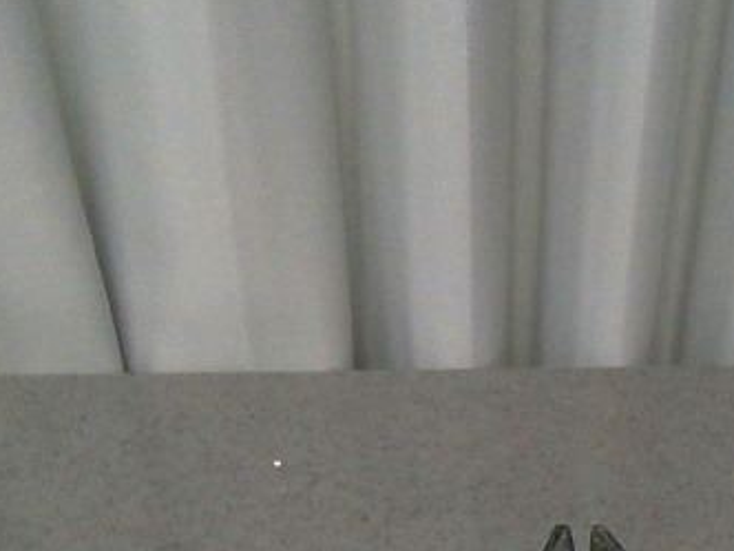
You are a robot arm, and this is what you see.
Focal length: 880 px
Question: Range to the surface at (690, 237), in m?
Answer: 0.669 metres from the camera.

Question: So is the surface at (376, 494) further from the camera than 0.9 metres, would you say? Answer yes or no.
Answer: No

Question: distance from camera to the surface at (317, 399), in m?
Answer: I'd estimate 0.648 metres.

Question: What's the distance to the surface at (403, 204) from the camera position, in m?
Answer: The depth is 0.639 metres.

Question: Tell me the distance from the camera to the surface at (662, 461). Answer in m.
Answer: About 0.556 metres.

